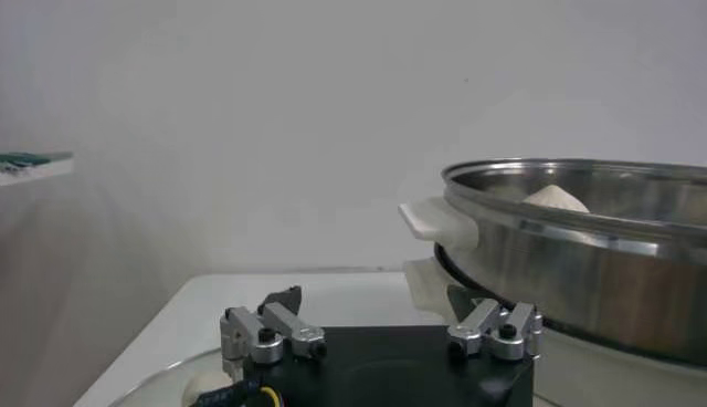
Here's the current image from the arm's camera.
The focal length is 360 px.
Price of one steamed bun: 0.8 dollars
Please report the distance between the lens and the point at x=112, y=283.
About 64.4 cm.

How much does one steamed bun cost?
One steamed bun costs 0.8 dollars.

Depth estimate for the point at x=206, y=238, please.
About 62.8 cm.

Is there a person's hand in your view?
No, there is no hand in view.

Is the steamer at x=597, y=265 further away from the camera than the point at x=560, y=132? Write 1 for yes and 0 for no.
0

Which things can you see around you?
A round metal pot with pale handles, a pale object inside it, gripper fingers, a cable, and a shelf edge

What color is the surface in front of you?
White

